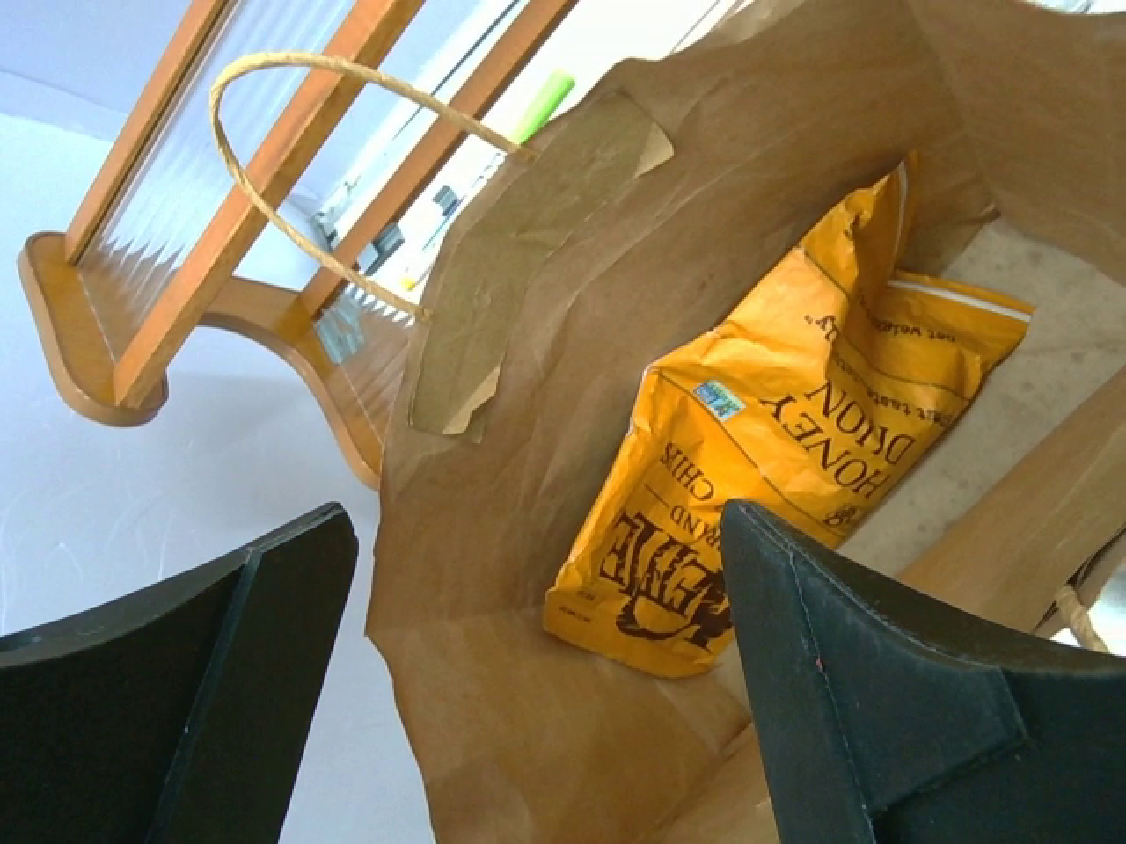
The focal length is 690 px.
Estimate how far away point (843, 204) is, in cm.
30.1
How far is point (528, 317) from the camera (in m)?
0.265
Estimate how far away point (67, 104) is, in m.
0.493
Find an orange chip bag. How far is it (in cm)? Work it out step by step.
Position in the image: (803, 405)
Edge pixels: (556, 634), (931, 278)
Size in the image = √((931 - 556)² + (634 - 278)²) = 517 px
Actual size ≈ 27.4 cm
Distance from the camera = focal length × actual size / size in the image = 690 × 27.4 / 517 = 36.6 cm
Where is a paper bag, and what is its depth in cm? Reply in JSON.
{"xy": [546, 742], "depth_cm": 29.3}
